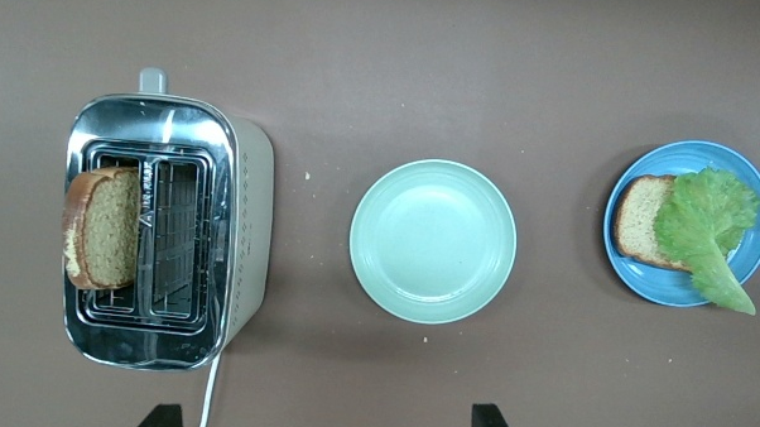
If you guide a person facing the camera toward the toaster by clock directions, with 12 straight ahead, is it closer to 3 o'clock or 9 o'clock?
3 o'clock
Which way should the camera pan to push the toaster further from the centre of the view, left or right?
right
